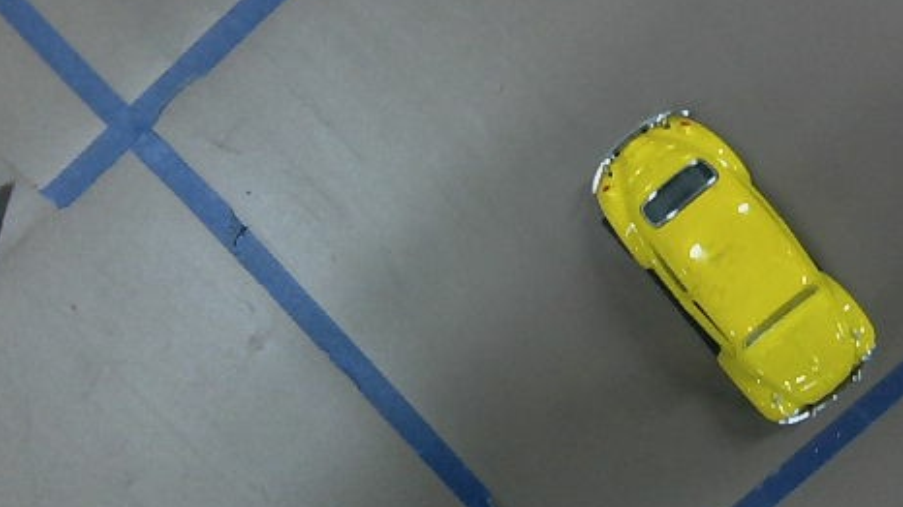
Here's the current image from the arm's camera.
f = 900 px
1. Let's figure out how wide the car at (791, 335) is. Give it in mm. Leave out the unit.
43
2. Give me the range from the camera to the car at (791, 335). Give it in mm. Leave out the unit.
284
3. Could you tell me how long the car at (791, 335) is in the real world in mm? Leave out the unit.
109
